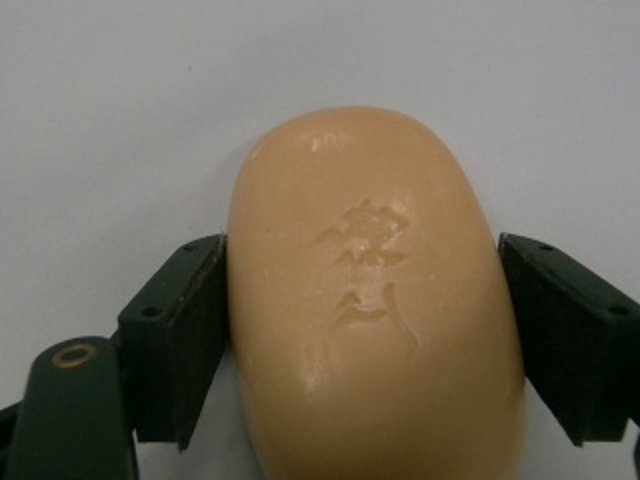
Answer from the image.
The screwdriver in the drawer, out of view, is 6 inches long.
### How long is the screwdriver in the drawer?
6 inches

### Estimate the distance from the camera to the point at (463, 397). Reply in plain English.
The photo places the point at (463, 397) at a depth of 70 millimeters.

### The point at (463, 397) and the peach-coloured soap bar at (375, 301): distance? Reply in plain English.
The point at (463, 397) and the peach-coloured soap bar at (375, 301) sit about 21 millimeters from each other.

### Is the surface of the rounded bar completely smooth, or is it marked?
It is mostly smooth, with some marks pressed into the middle.

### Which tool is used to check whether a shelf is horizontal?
A spirit level

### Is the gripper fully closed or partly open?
Partly open

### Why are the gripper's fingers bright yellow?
They aren't bright yellow; they are a dark, blackish green.

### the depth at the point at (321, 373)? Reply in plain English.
The estimated depth of the point at (321, 373) from the camera is 68 millimeters.

